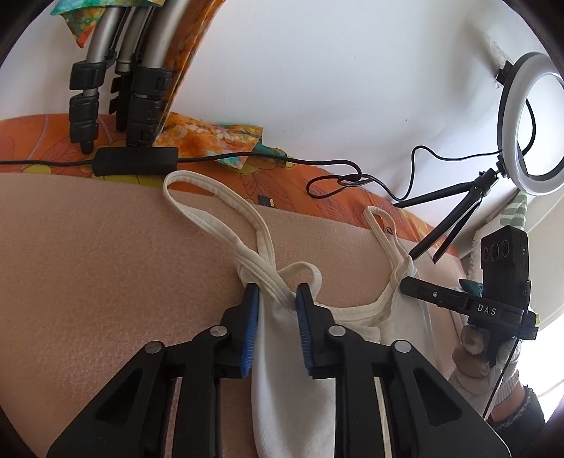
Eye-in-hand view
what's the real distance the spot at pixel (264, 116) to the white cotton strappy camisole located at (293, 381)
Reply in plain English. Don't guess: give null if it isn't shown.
The distance is about 23.1 cm.
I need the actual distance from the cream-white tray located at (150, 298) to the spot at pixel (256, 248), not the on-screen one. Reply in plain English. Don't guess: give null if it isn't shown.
null
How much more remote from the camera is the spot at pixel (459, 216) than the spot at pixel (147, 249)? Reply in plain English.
Roughly 12.5 cm farther from the camera.
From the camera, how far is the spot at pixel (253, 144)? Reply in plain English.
Roughly 19.4 cm from the viewpoint.
